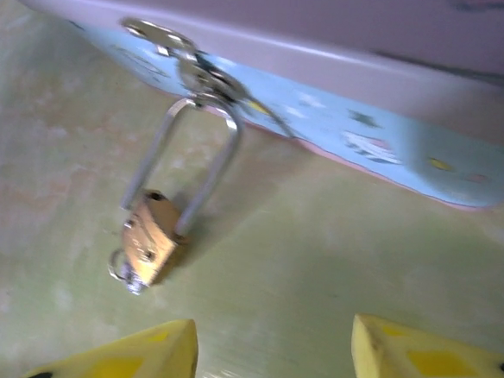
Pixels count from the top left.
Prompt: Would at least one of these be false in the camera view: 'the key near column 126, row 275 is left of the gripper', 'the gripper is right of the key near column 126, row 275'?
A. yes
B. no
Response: B.

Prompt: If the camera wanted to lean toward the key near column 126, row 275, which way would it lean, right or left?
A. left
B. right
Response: A.

